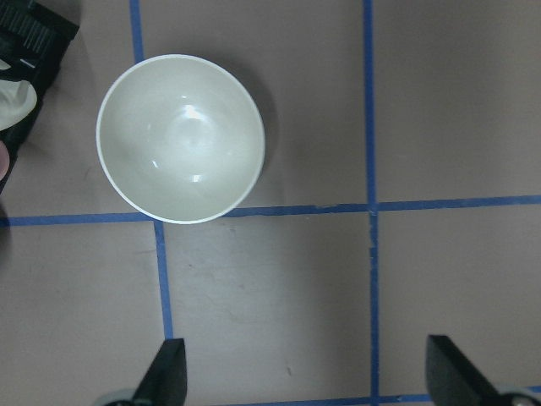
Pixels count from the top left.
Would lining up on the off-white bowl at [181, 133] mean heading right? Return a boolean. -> False
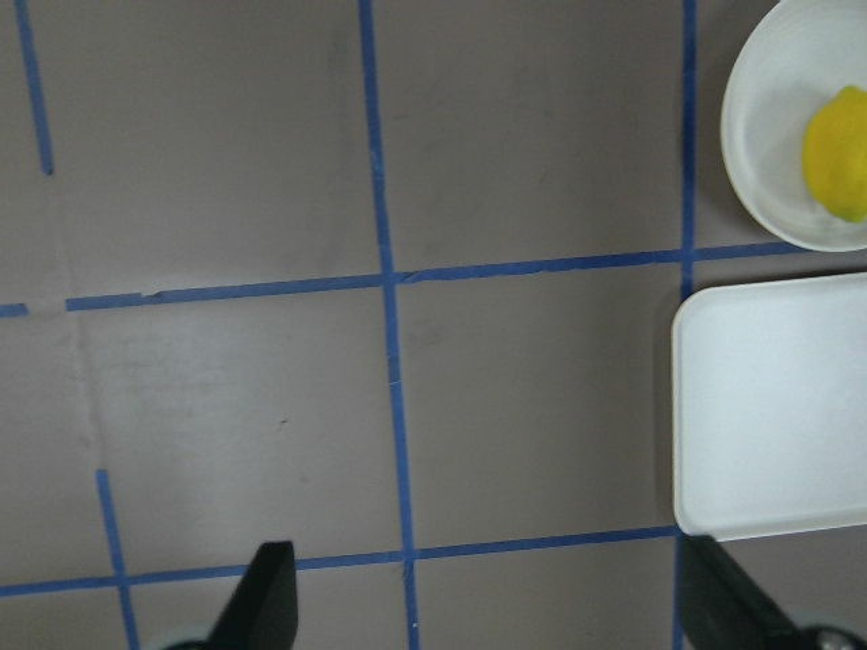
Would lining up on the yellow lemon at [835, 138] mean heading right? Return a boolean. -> True
